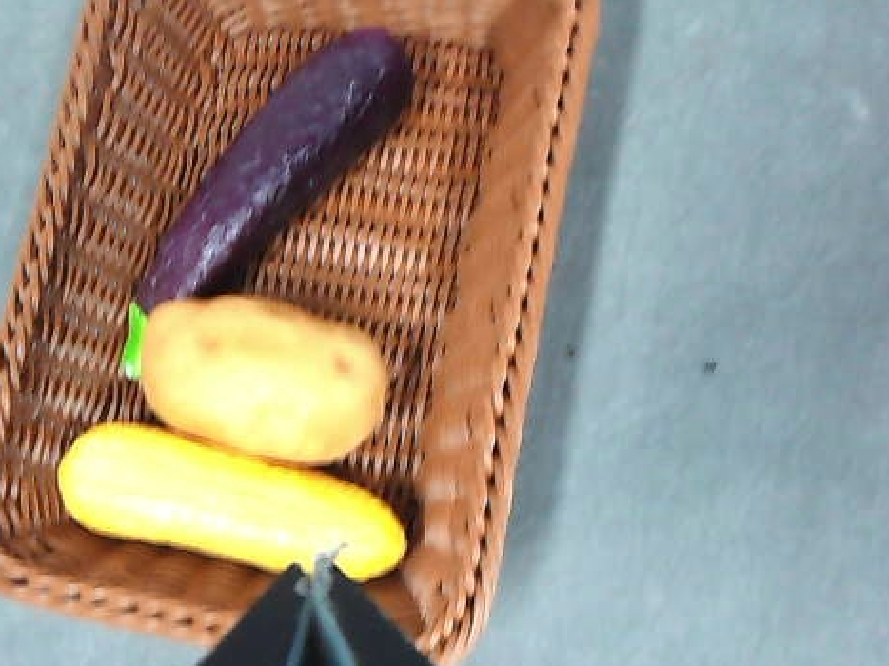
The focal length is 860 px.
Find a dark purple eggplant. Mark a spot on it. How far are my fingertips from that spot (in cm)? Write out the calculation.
Where the fingertips would meet: pixel (322, 581), depth ≈ 13.4 cm
Dark purple eggplant: pixel (280, 158), depth ≈ 33.1 cm
Ahead = object depth - fingertip depth = 33.1 - 13.4 = 19.7 cm
Right of the fingertips ≈ -1.6 cm
Down from the fingertips ≈ -12.5 cm
Total distance = √(ahead² + right² + down²) = √(19.7² + (-1.6)² + (-12.5)²) = 23.4 cm
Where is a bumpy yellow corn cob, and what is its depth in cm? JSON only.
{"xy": [229, 503], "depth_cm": 30.6}
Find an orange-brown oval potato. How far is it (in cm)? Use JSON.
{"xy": [265, 377], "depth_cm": 29.4}
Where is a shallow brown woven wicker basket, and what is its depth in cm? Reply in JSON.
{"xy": [290, 286], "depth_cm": 36.2}
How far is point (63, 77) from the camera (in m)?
0.403
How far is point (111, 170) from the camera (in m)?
0.343
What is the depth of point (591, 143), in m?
0.365
